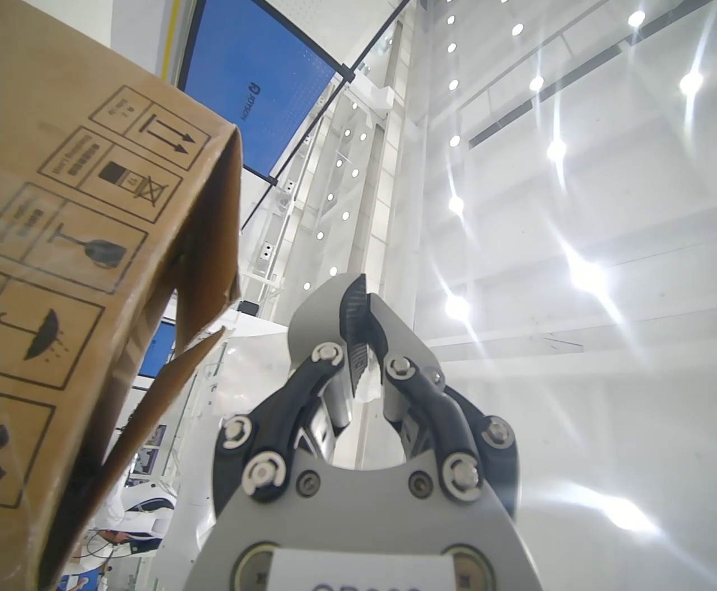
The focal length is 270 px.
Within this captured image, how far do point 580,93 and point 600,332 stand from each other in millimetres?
3404

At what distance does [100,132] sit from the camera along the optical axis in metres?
0.121

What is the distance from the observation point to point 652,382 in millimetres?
2554

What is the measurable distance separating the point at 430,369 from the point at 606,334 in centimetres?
403.6

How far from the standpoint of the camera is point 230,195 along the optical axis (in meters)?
0.172

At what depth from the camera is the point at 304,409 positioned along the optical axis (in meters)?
0.077

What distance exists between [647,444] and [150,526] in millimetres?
4209

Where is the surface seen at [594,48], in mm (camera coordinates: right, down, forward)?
(3310, -3577, 3371)

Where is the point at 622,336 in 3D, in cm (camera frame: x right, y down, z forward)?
(290.0, 46.2, 285.6)

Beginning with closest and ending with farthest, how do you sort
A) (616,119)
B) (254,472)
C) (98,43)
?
(254,472)
(98,43)
(616,119)

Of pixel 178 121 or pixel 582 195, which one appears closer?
pixel 178 121

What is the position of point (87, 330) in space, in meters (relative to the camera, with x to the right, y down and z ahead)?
(-0.109, 0.014, 0.098)

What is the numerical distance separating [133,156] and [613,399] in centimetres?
410.3

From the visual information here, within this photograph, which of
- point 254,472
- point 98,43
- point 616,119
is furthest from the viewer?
point 616,119

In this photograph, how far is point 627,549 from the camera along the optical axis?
2.283m

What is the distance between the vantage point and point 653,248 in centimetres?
271.1

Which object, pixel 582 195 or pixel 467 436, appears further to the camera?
pixel 582 195

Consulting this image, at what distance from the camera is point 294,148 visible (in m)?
2.507

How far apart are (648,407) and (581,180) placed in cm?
284.1

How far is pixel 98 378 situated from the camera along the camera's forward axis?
3.78 inches

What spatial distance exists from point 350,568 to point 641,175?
4564 millimetres

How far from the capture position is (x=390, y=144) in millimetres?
6212

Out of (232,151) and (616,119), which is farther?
(616,119)
